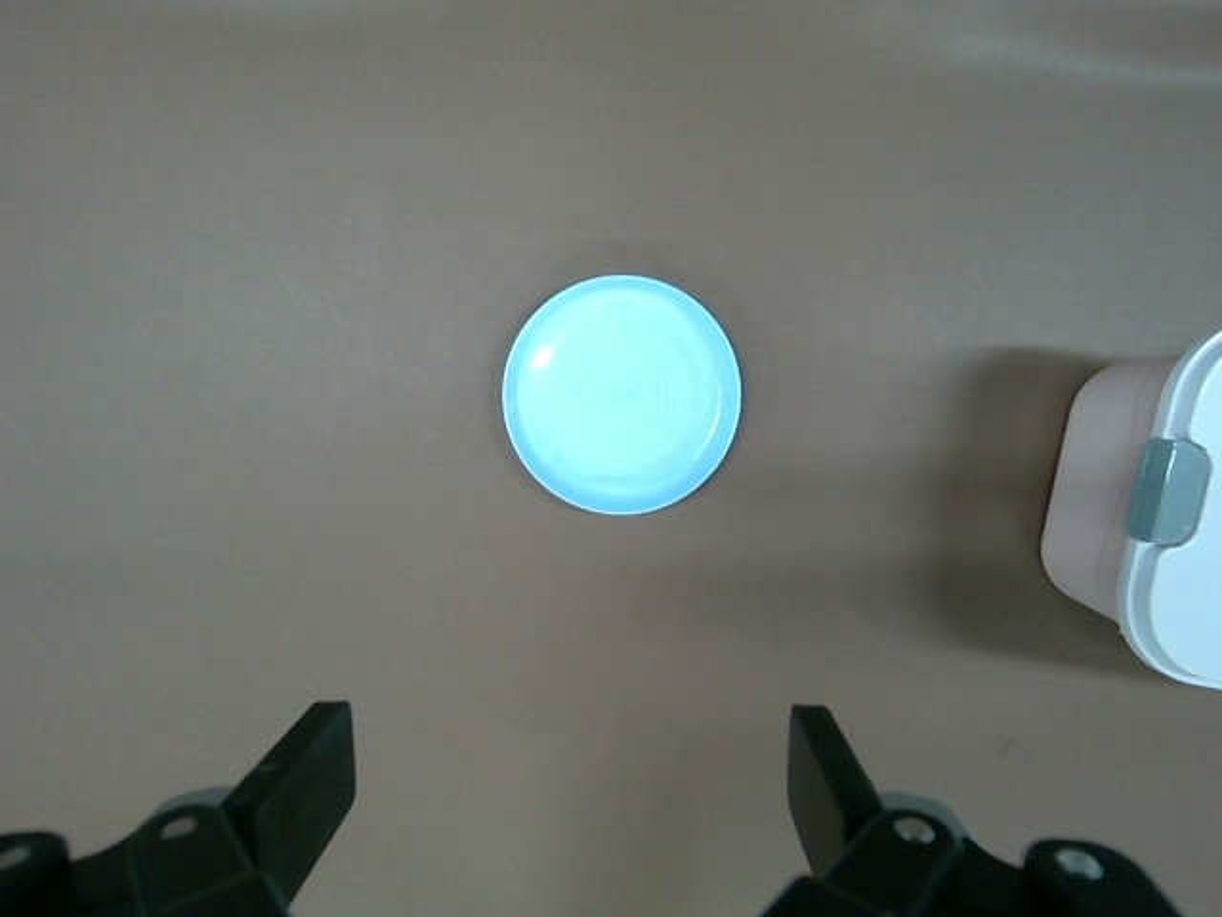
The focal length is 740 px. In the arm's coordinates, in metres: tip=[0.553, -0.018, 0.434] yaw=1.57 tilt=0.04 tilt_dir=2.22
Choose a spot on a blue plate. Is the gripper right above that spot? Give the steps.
Blue plate: at (621, 392)
Where the gripper would land: (588, 511)
Offset right in the picture ≈ 0.028 m
Offset up in the picture ≈ 0.093 m
Picture right, in the arm's axes = (cos(yaw), sin(yaw)) = (cos(1.57), sin(1.57)) = (0.001, 1.000)
Picture up, in the arm's axes = (-sin(yaw), cos(yaw)) = (-1.000, 0.001)
Move = offset right × picture right + offset up × picture up = 0.028 × (0.001, 1.000) + 0.093 × (-1.000, 0.001) = (-0.093, 0.028) m
Target = tip + move = (0.553, -0.018) + (-0.093, 0.028) = (0.460, 0.010) m
Length of the move = √((-0.093)² + 0.028²) = 0.097 m
Lined up (within 0.02 m)? 0.097 ≥ 0.02, so no
